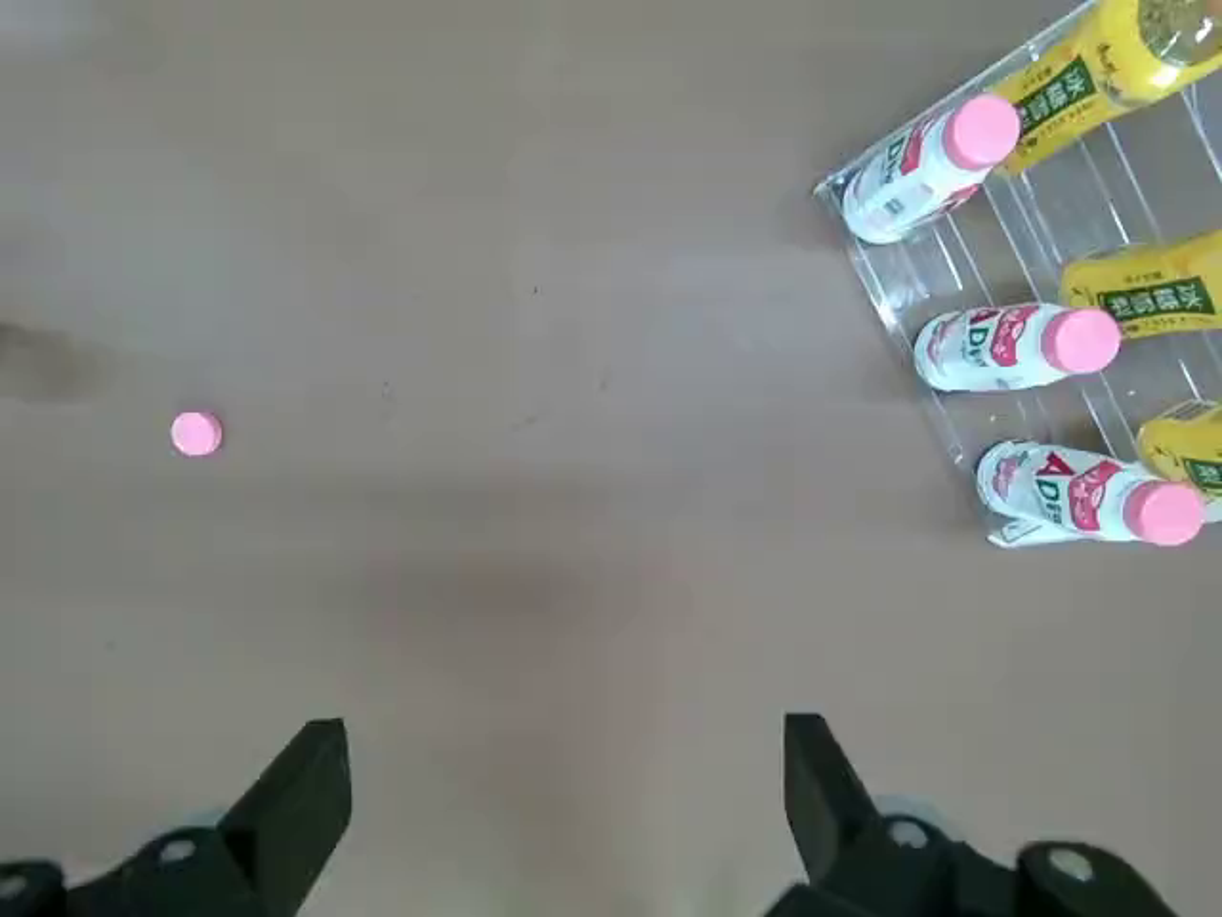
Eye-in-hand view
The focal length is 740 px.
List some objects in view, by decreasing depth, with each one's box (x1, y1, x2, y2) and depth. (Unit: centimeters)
- pink bottle cap: [170, 411, 223, 457], 65.5 cm
- clear plastic tray: [815, 4, 1222, 546], 55.4 cm
- white bottle: [976, 441, 1205, 546], 49.4 cm
- white bottle: [913, 304, 1121, 392], 47.3 cm
- white bottle: [842, 94, 1022, 245], 46.3 cm
- pink bottle cap: [1123, 481, 1205, 546], 45.2 cm
- yellow bottle: [1060, 231, 1222, 340], 45.1 cm
- pink bottle cap: [1041, 309, 1123, 373], 44.3 cm
- pink bottle cap: [943, 94, 1022, 170], 43.0 cm
- yellow bottle: [991, 0, 1222, 176], 37.2 cm

